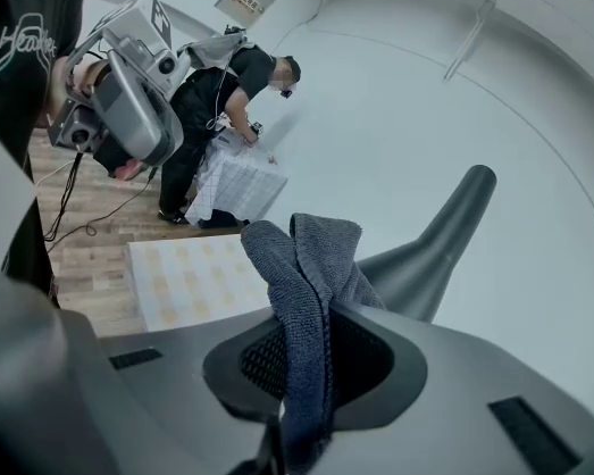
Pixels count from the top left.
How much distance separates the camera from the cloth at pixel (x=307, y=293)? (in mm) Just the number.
86
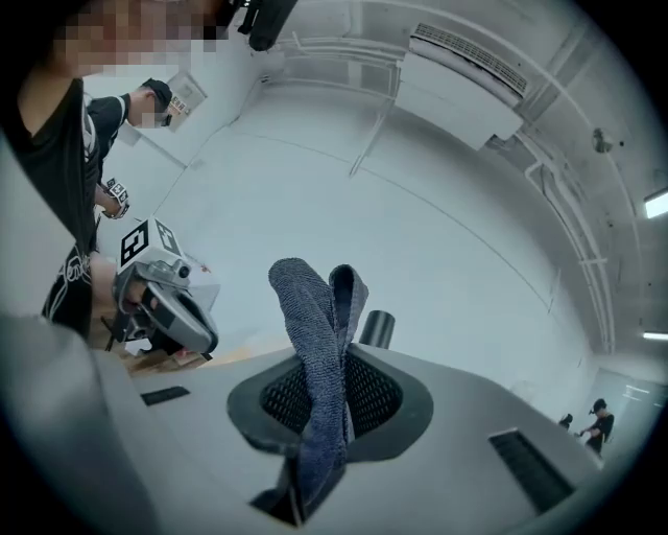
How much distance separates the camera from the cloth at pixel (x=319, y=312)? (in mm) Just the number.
91
